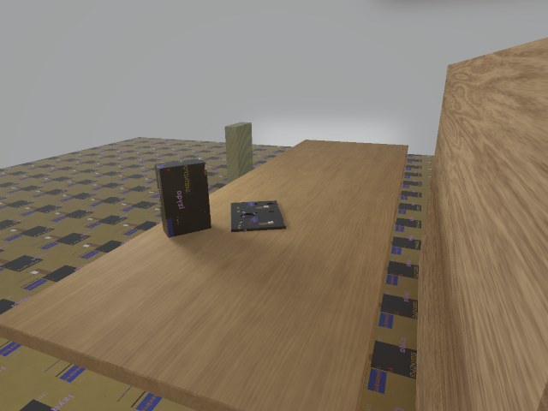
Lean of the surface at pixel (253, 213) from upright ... 85 deg
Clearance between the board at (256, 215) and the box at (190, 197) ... 5.2 centimetres
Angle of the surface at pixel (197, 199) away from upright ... 0 deg
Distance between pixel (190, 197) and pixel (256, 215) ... 20.2 centimetres
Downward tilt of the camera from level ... 20 deg
